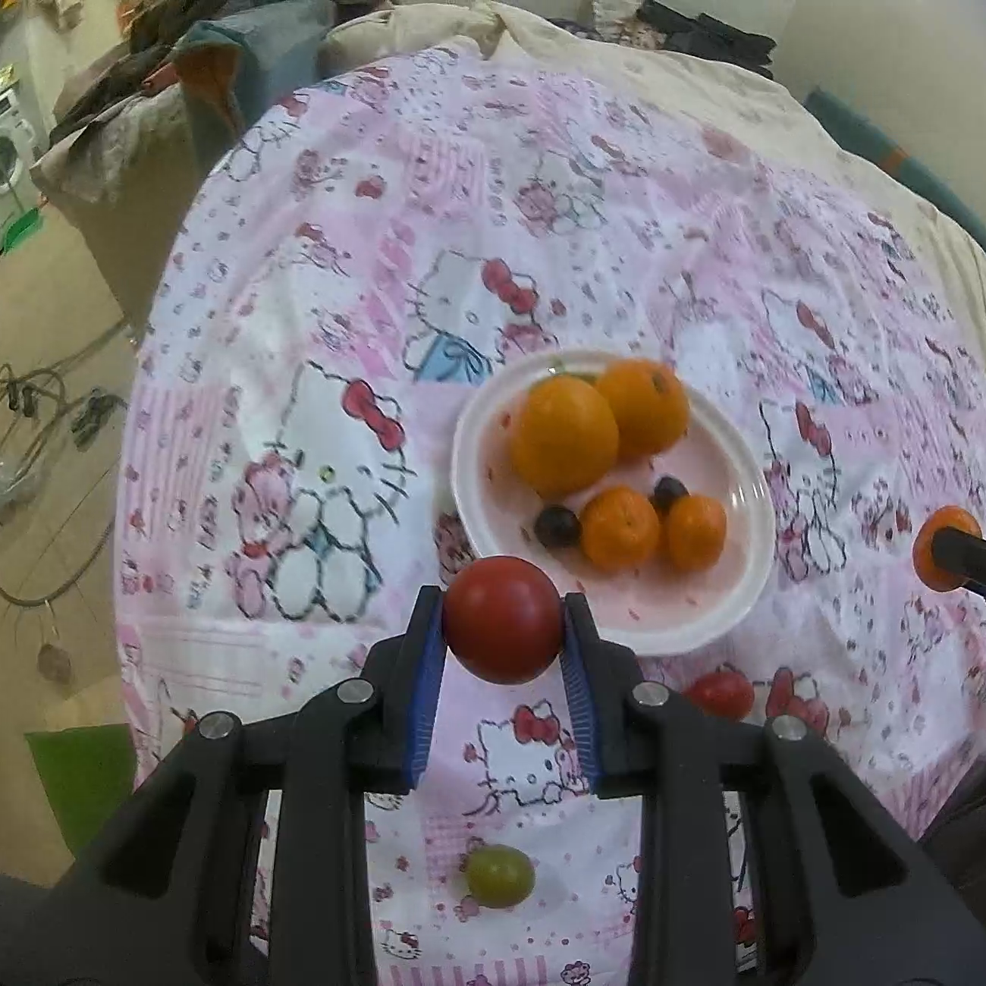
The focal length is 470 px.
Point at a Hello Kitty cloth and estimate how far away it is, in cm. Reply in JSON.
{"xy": [431, 217], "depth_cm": 34.7}
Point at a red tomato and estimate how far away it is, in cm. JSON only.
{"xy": [503, 624], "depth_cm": 10.4}
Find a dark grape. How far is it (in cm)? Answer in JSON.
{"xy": [558, 529], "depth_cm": 23.7}
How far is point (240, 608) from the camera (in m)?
0.19
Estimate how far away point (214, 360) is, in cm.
26.2
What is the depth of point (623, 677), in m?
0.08
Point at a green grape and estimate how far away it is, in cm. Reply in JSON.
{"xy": [499, 874], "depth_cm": 14.4}
